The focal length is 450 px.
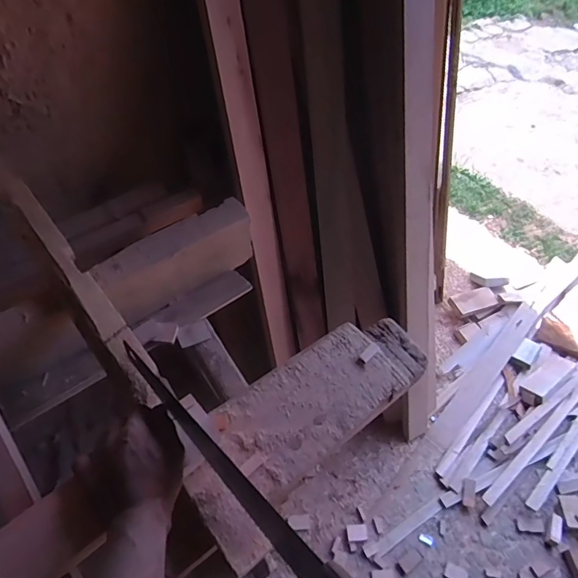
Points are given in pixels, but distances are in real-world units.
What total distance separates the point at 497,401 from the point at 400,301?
0.580 meters

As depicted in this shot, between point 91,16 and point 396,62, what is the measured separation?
0.534 m

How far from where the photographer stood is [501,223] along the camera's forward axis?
201.5 cm

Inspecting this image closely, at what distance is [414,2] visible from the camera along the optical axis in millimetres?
745

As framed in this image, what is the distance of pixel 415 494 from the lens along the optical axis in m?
1.207

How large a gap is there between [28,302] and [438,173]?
1076mm

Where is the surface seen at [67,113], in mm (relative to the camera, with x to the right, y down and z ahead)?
(-413, -329, 850)

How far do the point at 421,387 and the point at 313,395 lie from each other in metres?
0.727

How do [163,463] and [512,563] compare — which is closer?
[163,463]

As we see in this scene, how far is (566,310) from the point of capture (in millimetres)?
1568

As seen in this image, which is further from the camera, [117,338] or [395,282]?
[395,282]

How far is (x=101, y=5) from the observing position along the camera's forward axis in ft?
2.525

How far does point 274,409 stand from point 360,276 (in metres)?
0.529

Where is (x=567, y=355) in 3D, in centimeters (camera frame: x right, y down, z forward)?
(91.7, 21.6, 145.3)

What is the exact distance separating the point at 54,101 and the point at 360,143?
0.610 metres

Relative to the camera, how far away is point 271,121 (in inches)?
35.29

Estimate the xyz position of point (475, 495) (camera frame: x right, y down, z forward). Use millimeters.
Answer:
(497, 547, 1188)

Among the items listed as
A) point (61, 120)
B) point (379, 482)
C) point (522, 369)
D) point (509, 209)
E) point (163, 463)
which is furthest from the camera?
point (509, 209)

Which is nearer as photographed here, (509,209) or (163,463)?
(163,463)

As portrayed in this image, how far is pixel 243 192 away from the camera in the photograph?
929 mm

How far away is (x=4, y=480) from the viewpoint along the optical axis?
516mm

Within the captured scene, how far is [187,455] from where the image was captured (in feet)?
1.793

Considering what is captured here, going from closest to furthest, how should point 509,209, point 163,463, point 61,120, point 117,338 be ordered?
point 163,463, point 117,338, point 61,120, point 509,209
